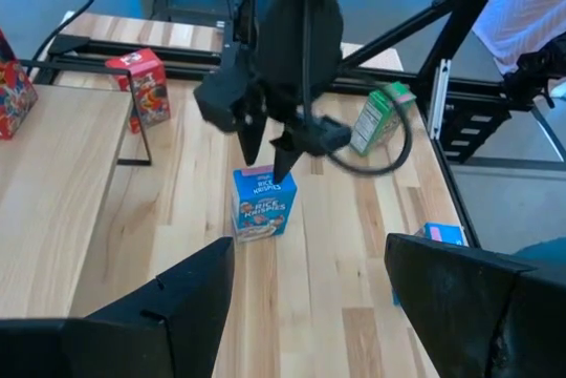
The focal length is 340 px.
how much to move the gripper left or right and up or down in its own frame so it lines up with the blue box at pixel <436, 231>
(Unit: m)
Right: 0.185 metres and down: 0.132 metres

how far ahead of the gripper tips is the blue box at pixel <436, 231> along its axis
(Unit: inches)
11.1 inches

